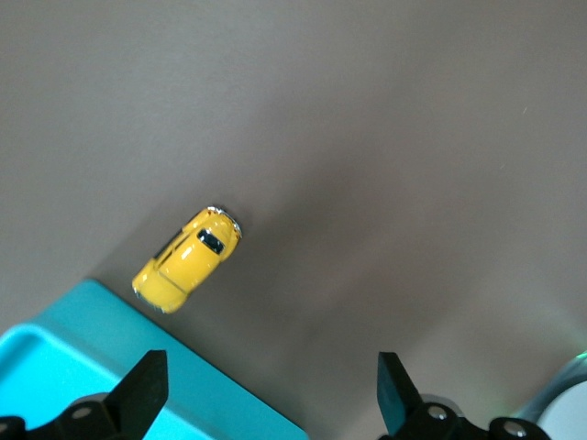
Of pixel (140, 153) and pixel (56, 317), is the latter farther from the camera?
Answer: No
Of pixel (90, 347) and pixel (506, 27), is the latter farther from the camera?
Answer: Yes
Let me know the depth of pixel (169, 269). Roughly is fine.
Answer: 11 in
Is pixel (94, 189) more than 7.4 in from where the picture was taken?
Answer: Yes
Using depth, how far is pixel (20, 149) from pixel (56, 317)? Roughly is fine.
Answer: 6 in
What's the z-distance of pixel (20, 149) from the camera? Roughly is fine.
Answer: 11 in
